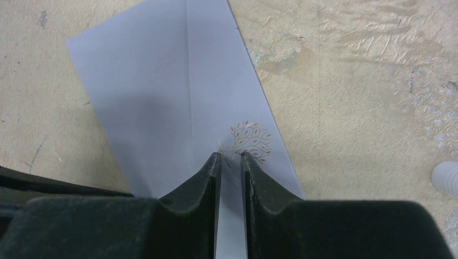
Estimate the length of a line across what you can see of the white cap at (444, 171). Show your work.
Physical size ≈ 1.8 cm
Opposite edges: (444, 161), (444, 191)
Apparent size = 191 - 161 = 30 px
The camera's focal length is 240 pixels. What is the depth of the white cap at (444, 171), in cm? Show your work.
Distance from the camera = focal length × physical size / apparent size = 240 × 1.8 / 30 = 14.4 cm
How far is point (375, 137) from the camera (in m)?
0.146
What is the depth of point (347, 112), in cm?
14.6
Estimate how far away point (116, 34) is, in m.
0.153
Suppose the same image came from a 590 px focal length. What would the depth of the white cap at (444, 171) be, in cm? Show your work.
Distance from the camera = focal length × physical size / apparent size = 590 × 1.8 / 30 = 35.4 cm
